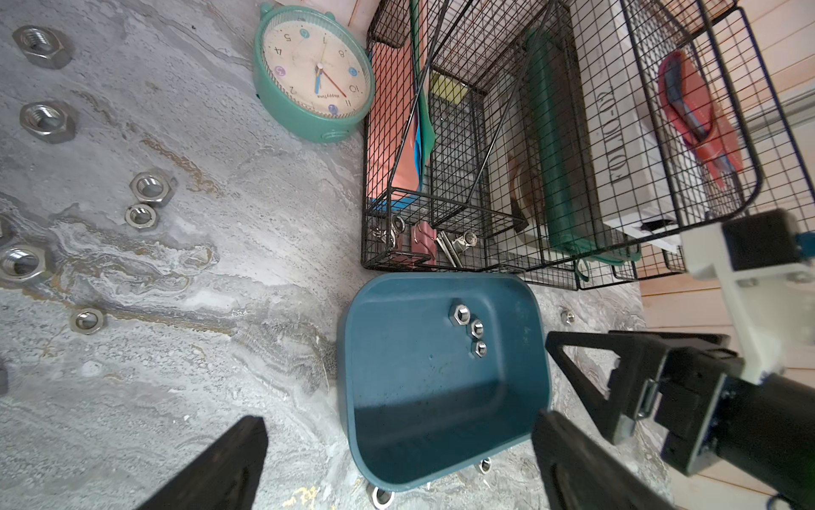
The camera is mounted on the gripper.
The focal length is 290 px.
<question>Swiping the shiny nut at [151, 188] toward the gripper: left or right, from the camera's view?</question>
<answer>right</answer>
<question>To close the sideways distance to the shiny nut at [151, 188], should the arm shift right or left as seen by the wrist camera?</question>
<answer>left</answer>
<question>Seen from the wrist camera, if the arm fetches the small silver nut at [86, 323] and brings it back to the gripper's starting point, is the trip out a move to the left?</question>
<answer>yes</answer>
